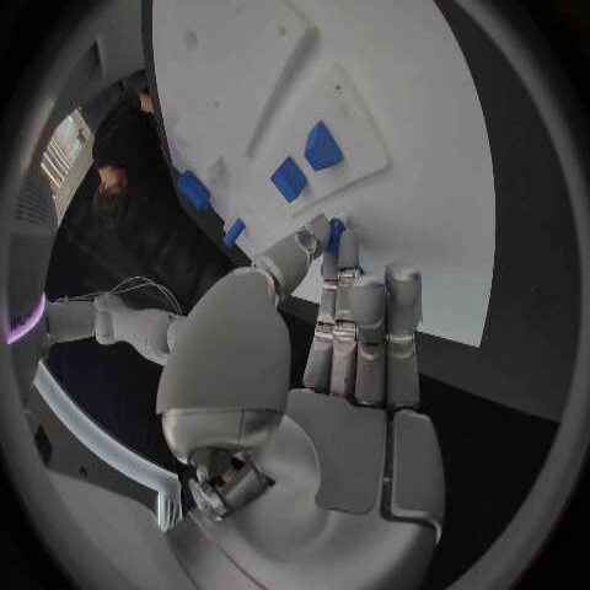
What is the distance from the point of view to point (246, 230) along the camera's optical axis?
262 millimetres

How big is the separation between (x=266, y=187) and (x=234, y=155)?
0.047m

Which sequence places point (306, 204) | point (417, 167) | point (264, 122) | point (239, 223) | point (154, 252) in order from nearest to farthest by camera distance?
point (417, 167) < point (264, 122) < point (306, 204) < point (239, 223) < point (154, 252)

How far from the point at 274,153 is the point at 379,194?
0.080 meters

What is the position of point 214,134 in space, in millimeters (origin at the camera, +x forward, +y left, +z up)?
(133, 87, 136)

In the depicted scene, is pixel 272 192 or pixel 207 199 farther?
pixel 207 199

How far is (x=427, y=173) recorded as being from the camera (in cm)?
6.4

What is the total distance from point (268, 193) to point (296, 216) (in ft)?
0.116

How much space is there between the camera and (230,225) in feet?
0.936

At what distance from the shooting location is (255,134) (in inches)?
4.20

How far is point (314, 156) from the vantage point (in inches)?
2.91

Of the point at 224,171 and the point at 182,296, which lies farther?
the point at 182,296

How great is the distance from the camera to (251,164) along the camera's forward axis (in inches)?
5.65

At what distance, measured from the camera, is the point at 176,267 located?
873 mm

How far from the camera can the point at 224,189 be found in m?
0.215

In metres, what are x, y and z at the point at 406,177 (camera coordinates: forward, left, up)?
(0.073, -0.061, 0.053)

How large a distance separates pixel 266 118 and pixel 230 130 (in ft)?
0.170

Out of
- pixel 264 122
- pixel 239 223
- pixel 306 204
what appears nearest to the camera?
pixel 264 122

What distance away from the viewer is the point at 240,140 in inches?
4.74

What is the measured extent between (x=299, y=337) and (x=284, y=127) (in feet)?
3.002

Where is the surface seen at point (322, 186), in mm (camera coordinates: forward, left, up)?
(108, -17, 62)

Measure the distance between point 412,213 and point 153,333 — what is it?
526mm
